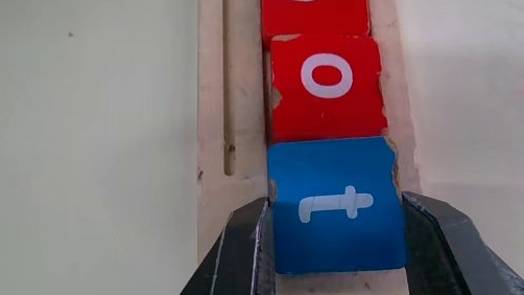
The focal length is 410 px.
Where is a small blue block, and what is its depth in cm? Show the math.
Position in the image: (337, 205)
Edge pixels: (332, 141), (341, 271)
Apparent size = √((341 - 332)² + (271 - 141)²) = 130 px
Physical size ≈ 3.1 cm
Depth = focal length · physical size / apparent size = 410 · 3.1 / 130 = 9.8 cm
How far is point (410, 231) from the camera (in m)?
0.090
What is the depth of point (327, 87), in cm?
11.1
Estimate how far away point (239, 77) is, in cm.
11.5
